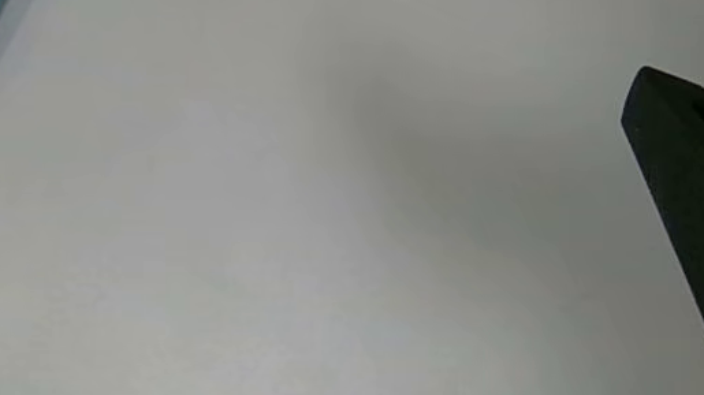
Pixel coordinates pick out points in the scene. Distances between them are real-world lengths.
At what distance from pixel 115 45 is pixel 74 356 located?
4.31 inches

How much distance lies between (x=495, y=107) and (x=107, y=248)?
13.8 centimetres

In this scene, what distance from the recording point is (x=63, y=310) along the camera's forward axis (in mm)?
301

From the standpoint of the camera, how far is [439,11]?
29.8 cm

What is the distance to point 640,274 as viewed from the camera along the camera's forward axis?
28.7cm

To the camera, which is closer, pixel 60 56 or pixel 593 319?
pixel 593 319

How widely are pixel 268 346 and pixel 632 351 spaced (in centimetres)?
11.1

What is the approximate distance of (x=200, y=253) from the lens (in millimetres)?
298

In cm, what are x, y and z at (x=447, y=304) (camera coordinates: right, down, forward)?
(2.8, 3.3, 29.0)

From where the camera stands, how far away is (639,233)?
28.7cm

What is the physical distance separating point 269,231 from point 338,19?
2.95 inches

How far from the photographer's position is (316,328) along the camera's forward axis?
0.962ft

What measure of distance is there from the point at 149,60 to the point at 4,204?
7.4 centimetres

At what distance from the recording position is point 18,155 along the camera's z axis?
30.7cm

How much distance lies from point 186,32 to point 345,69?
0.188ft

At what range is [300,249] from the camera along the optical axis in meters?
0.30

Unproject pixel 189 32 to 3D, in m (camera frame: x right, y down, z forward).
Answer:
(-0.057, -0.058, 0.304)

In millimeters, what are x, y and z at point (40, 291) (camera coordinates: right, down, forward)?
(-110, 33, 302)

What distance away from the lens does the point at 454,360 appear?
289mm
